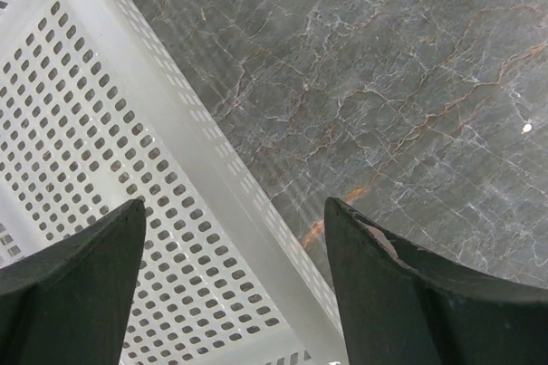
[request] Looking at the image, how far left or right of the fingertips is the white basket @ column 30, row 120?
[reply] Just about 0.149 meters to the left.
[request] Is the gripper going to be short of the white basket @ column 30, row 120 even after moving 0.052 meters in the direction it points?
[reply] yes
